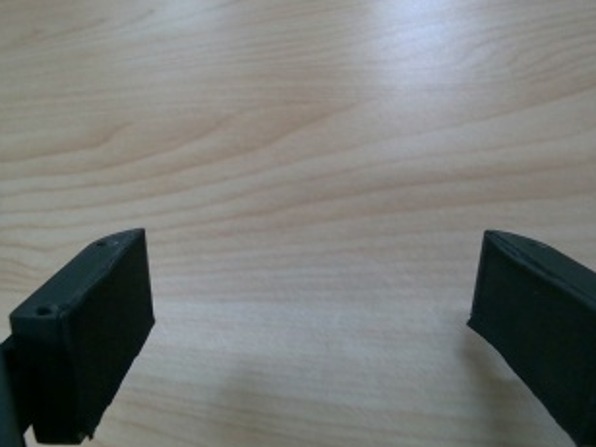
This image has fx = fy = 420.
Prompt: How far is point (x=107, y=194) from where the picture was taken?
1. 0.113 metres 2. 0.052 metres 3. 0.167 metres 4. 0.076 metres
Response: 3

Prompt: Estimate the true distance between point (x=560, y=217) and point (x=97, y=105).
1. 0.051 metres 2. 0.393 metres 3. 0.199 metres 4. 0.101 metres
Response: 3

Prompt: From this vantage point, how far off is point (x=252, y=93)?
1. 0.107 metres 2. 0.182 metres
Response: 2

Prompt: Depth check: is point (x=347, y=331) in front of point (x=254, y=119) from the camera's point of view?
1. Yes 2. No
Response: 1

Prompt: Calculate the distance from point (x=252, y=93) to point (x=254, y=119). In m, please.
Response: 0.016 metres.

